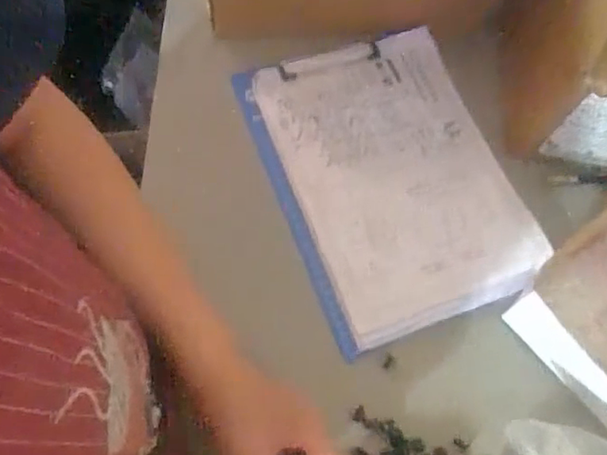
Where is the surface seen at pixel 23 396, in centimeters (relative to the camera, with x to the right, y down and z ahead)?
(-10.6, 6.4, 21.5)

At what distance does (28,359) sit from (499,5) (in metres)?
0.561

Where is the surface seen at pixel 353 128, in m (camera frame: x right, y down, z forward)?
(0.052, -0.102, 0.585)

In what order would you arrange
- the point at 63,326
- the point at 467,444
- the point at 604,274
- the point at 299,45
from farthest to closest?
1. the point at 299,45
2. the point at 604,274
3. the point at 467,444
4. the point at 63,326

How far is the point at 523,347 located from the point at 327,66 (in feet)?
1.114

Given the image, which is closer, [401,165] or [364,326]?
[364,326]

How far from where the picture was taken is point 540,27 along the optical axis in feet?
1.939

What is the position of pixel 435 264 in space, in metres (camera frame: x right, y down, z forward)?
(0.125, 0.035, 0.540)

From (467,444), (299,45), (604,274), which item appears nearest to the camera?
(467,444)

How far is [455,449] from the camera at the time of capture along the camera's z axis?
19.11 inches

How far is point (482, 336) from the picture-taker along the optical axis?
520 millimetres

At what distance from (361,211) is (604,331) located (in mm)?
245

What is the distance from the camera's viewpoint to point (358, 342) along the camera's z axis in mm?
505

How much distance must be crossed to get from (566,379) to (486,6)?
377mm

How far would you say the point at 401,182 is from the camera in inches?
22.40

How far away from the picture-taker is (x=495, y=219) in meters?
0.554

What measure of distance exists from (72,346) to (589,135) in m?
0.490

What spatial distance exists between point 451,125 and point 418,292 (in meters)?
0.183

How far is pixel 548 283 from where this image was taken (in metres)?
0.525

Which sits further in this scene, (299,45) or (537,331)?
(299,45)

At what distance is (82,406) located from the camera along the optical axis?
0.246m

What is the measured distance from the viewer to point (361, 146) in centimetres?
58.1

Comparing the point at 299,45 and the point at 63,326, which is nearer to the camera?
the point at 63,326
